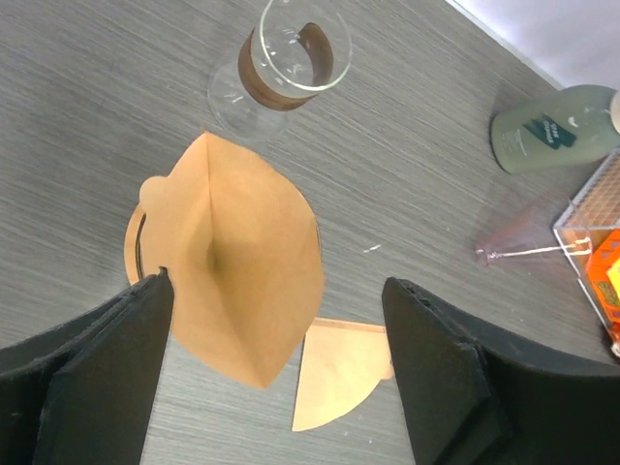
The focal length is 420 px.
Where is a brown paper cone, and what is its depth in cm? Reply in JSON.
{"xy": [347, 356], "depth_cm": 45.3}
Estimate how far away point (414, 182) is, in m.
0.494
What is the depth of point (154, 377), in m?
0.127
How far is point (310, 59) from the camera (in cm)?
32.9
